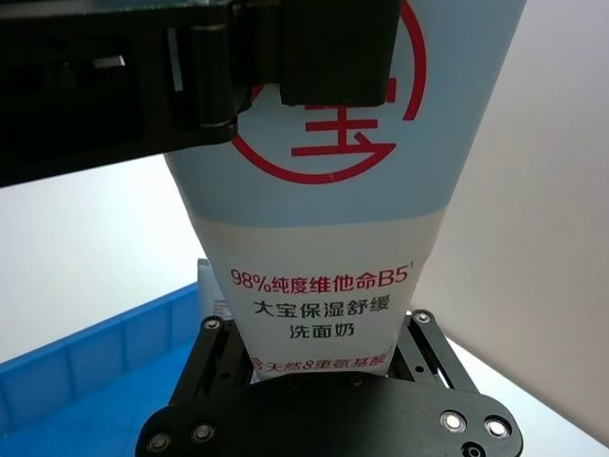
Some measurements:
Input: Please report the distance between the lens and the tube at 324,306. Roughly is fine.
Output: 4 in.
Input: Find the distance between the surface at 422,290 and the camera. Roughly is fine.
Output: 22 in.
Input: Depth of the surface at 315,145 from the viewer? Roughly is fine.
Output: 3 in.
